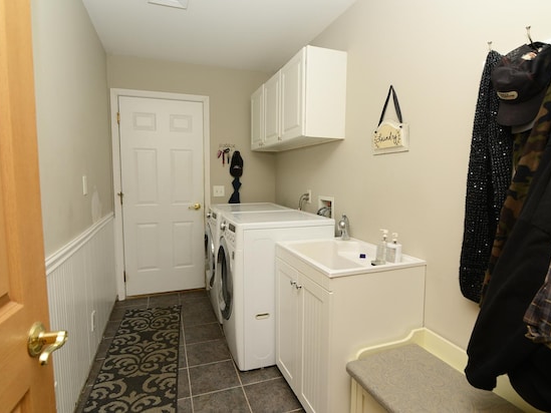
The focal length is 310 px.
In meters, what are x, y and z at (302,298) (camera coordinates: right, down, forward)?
(0.15, 0.49, 1.65)

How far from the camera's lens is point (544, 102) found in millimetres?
951

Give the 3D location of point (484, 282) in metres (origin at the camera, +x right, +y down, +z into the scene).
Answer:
(0.79, 0.29, 1.15)

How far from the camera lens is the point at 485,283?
1126 mm

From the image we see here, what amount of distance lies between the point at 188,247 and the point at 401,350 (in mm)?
2561

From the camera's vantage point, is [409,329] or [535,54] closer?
[535,54]

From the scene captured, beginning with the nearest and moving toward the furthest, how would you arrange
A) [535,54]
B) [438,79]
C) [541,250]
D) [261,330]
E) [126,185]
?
[541,250] < [535,54] < [438,79] < [261,330] < [126,185]

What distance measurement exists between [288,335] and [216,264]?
96 cm

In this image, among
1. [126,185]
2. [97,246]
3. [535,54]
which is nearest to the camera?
[535,54]

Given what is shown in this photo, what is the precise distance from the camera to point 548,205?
2.34 feet

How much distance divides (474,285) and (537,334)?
68cm

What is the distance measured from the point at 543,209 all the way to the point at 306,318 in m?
1.16

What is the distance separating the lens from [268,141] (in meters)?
2.84

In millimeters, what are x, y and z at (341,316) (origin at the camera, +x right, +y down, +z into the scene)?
(303, 502, 1407)

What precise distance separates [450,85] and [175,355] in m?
2.39

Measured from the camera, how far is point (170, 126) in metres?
3.30

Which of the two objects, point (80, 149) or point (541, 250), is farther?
point (80, 149)

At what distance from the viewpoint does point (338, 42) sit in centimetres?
230

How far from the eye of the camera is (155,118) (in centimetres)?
325

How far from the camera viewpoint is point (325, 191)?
2539 mm

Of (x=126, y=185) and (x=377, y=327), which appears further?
(x=126, y=185)

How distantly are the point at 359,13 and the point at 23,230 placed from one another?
2.23 metres

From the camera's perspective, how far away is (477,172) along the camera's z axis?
1.23 meters
